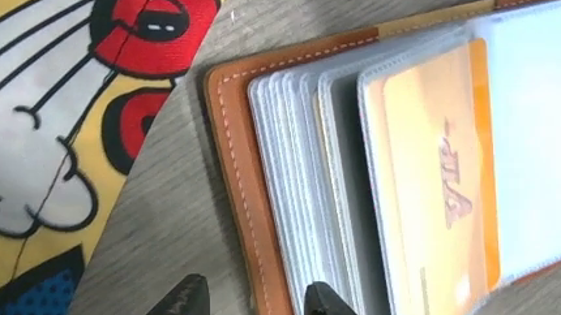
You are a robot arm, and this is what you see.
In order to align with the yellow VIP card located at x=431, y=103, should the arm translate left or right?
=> Right
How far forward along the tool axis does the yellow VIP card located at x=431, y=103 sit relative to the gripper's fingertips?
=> 41 millimetres
